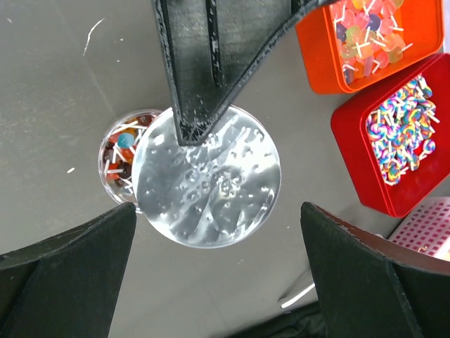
claw tip to the dimpled round silver metal lid distance: 12 millimeters
